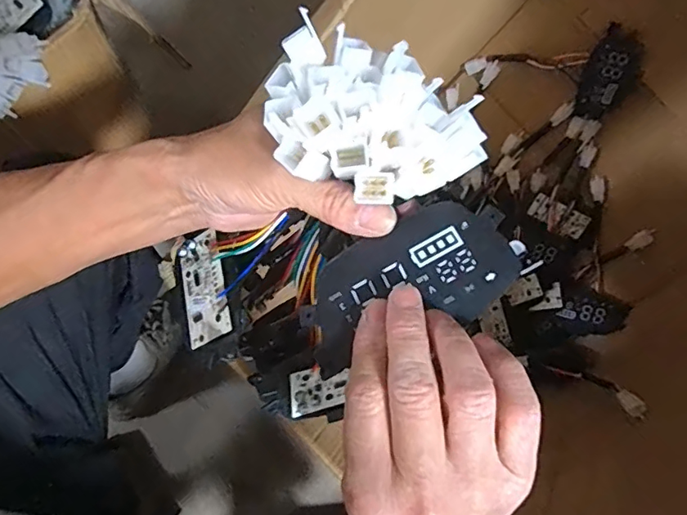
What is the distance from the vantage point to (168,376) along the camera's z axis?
77.0 centimetres

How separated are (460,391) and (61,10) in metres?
0.547

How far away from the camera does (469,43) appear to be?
0.768 m

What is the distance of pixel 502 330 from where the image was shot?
2.612 feet

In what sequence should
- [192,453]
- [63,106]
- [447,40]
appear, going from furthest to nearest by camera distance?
[192,453]
[447,40]
[63,106]

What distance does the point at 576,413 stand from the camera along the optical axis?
70.0cm

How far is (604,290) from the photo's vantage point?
79.5 centimetres

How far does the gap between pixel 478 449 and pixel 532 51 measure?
689 millimetres

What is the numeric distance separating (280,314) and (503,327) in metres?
0.526

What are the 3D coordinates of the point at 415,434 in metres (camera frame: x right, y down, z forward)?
(0.030, 0.074, 0.218)

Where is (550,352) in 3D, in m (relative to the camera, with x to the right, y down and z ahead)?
(0.317, 0.147, 0.818)

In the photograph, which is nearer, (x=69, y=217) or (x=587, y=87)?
(x=69, y=217)

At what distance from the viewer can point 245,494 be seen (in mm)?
798

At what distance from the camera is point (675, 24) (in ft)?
2.207

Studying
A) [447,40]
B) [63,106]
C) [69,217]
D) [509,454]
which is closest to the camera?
[509,454]

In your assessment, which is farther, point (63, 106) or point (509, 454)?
point (63, 106)

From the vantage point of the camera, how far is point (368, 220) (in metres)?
0.262

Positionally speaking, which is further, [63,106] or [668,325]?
[668,325]

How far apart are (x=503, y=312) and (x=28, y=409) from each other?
63.2 cm

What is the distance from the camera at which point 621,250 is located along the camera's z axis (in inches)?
30.66

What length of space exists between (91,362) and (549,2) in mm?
730

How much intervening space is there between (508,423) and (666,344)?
0.660 m

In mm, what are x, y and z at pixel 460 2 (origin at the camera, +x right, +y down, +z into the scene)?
(145, -319, 655)
